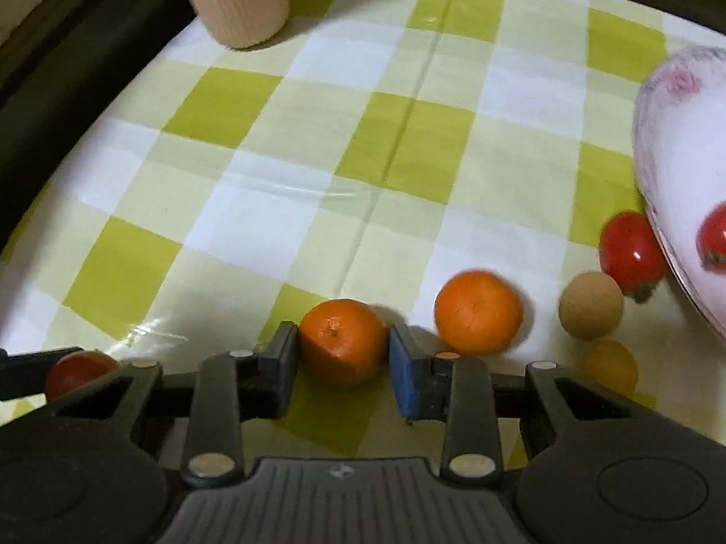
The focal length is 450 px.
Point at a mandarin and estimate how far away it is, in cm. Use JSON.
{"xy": [344, 348], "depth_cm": 13.3}
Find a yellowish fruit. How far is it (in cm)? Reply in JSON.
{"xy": [609, 366], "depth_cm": 13.4}
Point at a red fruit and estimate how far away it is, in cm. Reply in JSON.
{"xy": [78, 369], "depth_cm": 14.3}
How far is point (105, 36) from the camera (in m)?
0.26
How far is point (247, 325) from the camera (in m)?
0.18
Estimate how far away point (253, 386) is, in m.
0.10
